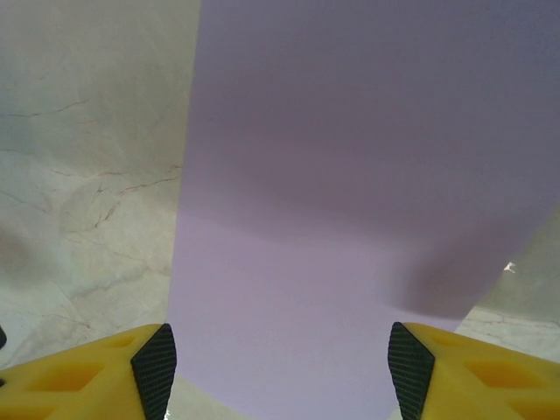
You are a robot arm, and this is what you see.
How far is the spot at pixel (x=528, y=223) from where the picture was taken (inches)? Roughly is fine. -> about 3in
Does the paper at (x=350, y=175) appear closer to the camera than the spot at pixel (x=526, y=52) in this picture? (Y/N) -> N
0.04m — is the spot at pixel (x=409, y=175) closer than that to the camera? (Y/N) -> N
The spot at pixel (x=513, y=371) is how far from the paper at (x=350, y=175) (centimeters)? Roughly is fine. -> about 6cm
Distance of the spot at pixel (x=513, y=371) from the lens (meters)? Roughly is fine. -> about 0.07m
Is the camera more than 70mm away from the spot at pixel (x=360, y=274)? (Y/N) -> Y
